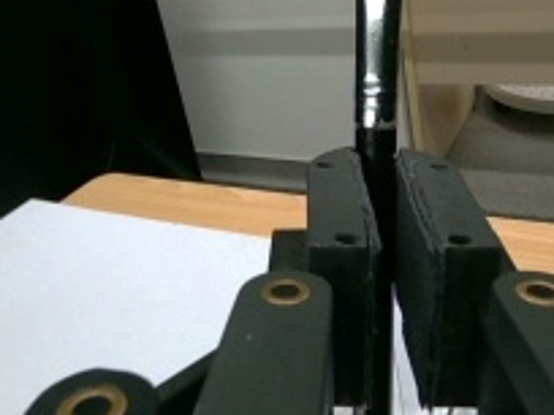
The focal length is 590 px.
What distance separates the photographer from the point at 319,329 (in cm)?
6.5

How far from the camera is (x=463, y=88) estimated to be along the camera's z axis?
1.874m

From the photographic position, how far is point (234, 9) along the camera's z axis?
5.360 ft

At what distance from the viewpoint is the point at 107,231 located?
1.875 ft

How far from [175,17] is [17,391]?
4.953 ft

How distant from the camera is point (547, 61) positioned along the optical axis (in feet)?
4.303

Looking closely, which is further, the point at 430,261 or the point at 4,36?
the point at 4,36

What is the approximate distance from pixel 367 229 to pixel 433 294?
0.040ft

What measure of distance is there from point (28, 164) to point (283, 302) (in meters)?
1.626

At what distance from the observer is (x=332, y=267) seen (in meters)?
0.077

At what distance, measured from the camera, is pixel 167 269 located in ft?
1.622

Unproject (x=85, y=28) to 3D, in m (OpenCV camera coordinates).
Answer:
(-0.481, -0.455, 1.503)

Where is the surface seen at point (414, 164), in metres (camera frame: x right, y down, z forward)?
(0.024, -0.008, 0.100)

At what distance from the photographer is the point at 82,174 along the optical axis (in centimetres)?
170.5

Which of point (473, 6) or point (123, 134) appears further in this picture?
point (123, 134)

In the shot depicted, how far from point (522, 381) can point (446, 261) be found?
18 mm

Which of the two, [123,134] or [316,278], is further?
[123,134]
